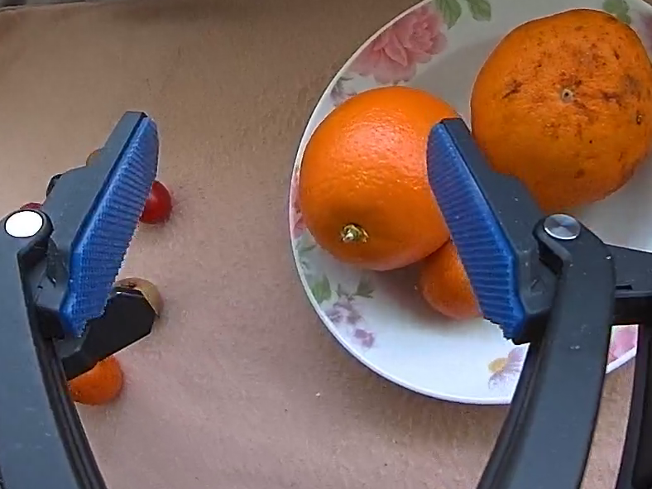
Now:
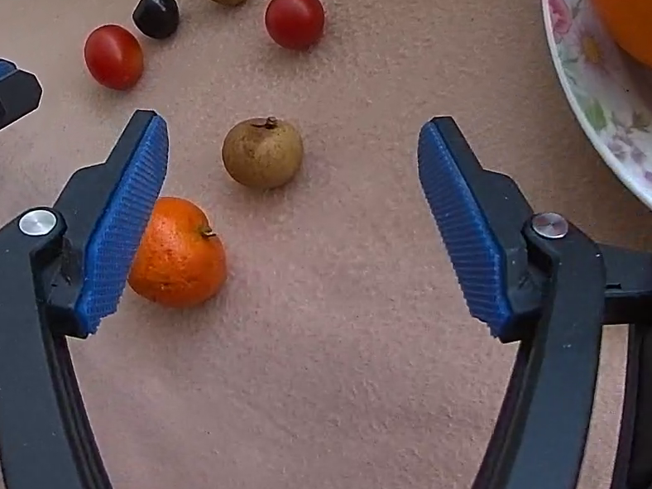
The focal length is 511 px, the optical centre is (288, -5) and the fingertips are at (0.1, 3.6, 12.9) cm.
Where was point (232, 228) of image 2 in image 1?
[123, 352]
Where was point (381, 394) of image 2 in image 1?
[223, 461]
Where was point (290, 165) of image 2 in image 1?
[154, 309]
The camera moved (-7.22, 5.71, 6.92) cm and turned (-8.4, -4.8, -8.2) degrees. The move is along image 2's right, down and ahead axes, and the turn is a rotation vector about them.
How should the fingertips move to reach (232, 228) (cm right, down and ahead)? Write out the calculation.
Same point in image 1: (123, 352)
Lens distortion: too large to triangulate
Depth ≈ 18.2 cm
Right of the camera ≈ -2.1 cm
Down from the camera ≈ 9.0 cm
From the fingertips = (right, down, depth) - fingertips = (-2.1, 9.0, 18.2) - (0.1, 3.6, 12.9) = (-2.2, 5.4, 5.3) cm
Between the fingers? no
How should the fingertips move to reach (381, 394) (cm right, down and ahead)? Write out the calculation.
Same point in image 1: (223, 461)
Lens distortion: too large to triangulate
Depth ≈ 12.0 cm
Right of the camera ≈ 2.9 cm
Down from the camera ≈ 12.3 cm
From the fingertips = (right, down, depth) - fingertips = (2.9, 12.3, 12.0) - (0.1, 3.6, 12.9) = (2.8, 8.7, -0.9) cm
Between the fingers? no
